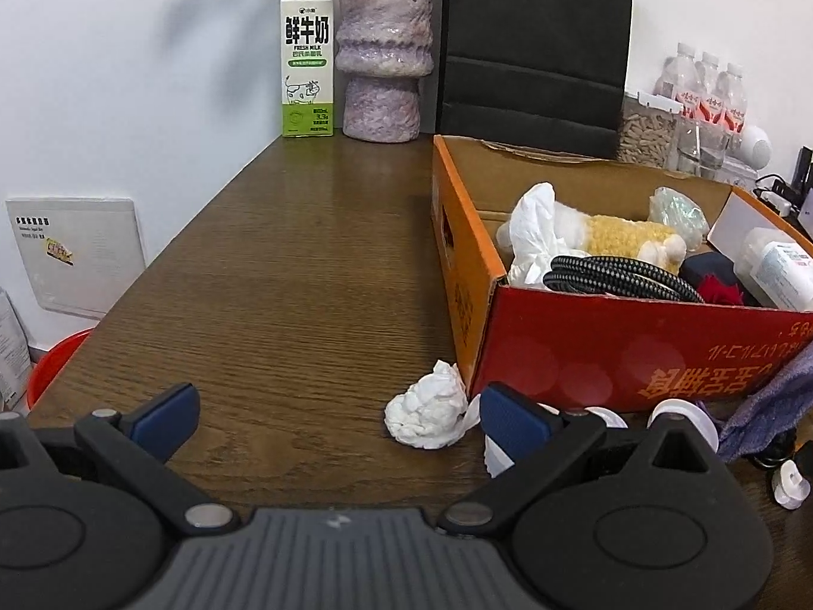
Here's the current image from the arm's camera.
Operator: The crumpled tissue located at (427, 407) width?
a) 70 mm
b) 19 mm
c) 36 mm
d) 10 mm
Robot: c
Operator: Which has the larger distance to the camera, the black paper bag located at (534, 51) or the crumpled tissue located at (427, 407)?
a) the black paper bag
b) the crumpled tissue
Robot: a
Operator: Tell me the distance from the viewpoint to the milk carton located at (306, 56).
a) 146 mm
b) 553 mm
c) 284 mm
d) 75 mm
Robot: b
